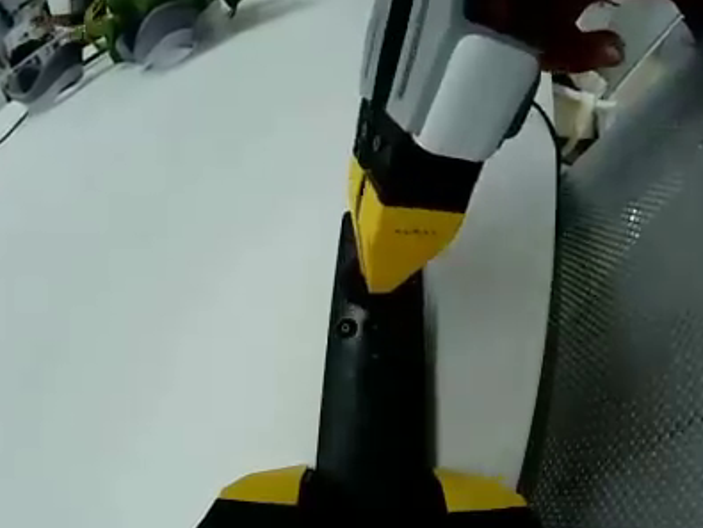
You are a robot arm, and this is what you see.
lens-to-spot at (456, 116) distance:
2.9 inches
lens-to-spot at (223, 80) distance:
13.5 inches
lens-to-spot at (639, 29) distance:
22.9 inches
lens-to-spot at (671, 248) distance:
4.2 inches
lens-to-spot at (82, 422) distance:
5.2 inches
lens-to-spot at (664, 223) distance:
4.4 inches
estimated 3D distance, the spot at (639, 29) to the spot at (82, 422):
45.4 inches
